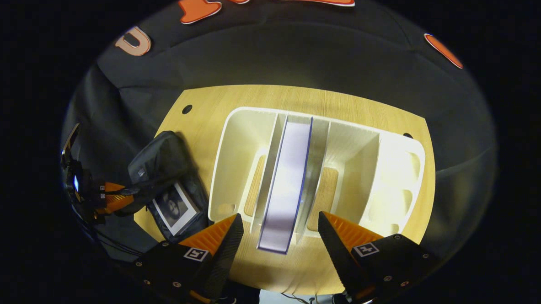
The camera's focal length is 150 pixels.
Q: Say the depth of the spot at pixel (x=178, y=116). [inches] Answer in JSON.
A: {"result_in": 21.1}
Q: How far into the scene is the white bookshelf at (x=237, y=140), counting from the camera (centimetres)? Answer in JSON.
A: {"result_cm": 27.8}
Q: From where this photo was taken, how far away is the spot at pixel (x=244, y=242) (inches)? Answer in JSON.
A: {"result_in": 12.0}
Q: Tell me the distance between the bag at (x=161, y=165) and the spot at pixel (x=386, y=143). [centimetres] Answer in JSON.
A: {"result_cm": 53.1}
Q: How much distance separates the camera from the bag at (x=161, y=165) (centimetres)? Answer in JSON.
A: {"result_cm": 35.6}
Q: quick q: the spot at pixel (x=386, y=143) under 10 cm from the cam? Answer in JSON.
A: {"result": false}
